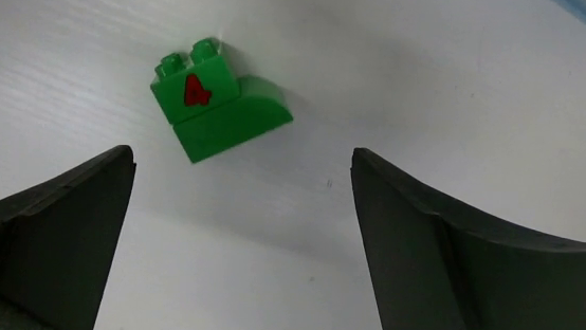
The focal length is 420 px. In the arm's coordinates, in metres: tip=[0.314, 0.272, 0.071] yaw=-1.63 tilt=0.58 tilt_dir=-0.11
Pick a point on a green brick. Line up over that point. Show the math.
Green brick: at (214, 103)
Going straight down, the gripper lands at: (241, 132)
Error right in the image ≈ -0.011 m
Error up in the image ≈ 0.012 m
Image right, in the arm's axes = (cos(yaw), sin(yaw)) = (cos(-1.63), sin(-1.63)) = (-0.059, -0.998)
Image up, in the arm's axes = (-sin(yaw), cos(yaw)) = (0.998, -0.059)
Move = error right × image right + error up × image up = -0.011 × (-0.059, -0.998) + 0.012 × (0.998, -0.059) = (0.013, 0.010) m
New position = tip + move = (0.314, 0.272) + (0.013, 0.010) = (0.327, 0.282) m
Distance to move = √(0.013² + 0.010²) = 0.016 m
Lined up already (within 0.02 m)? 0.016 < 0.02, so yes
